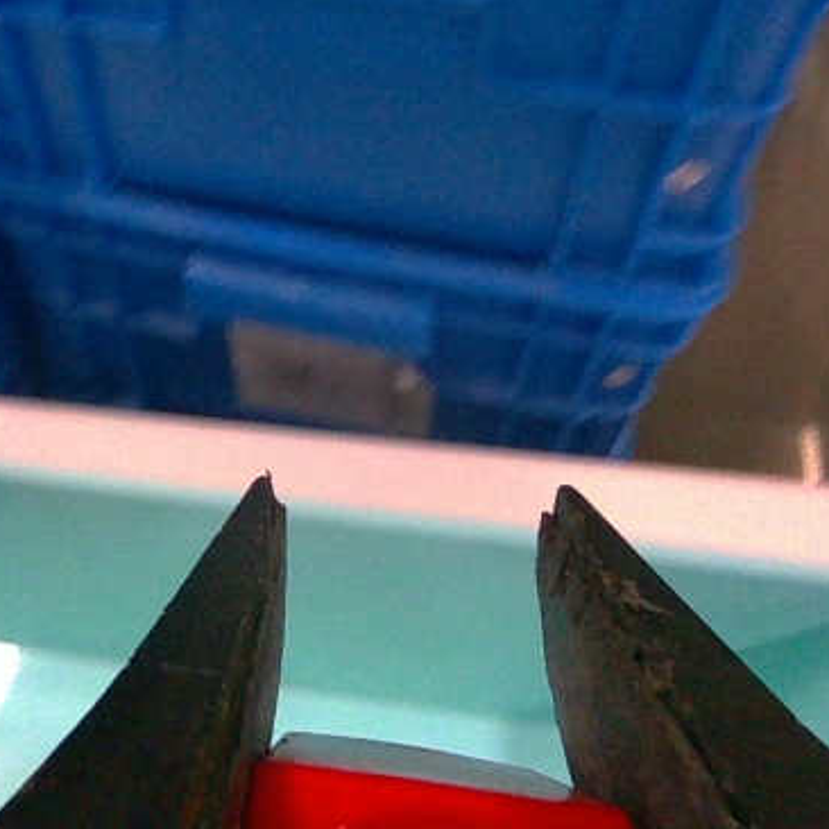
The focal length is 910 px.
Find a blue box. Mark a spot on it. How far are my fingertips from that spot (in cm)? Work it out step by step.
Where the fingertips would meet: at (408, 513), depth ≈ 10.1 cm
Blue box: at (173, 306), depth ≈ 41.3 cm
Forward = object depth − fingertip depth = 41.3 − 10.1 = 31.2 cm
Right of the fingertips ≈ -7.9 cm
Down from the fingertips ≈ -2.3 cm
Distance = √(forward² + right² + down²) = √(31.2² + (-7.9)² + (-2.3)²) = 32.3 cm
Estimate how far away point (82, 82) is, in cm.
33.7
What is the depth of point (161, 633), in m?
0.075
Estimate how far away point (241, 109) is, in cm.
33.1
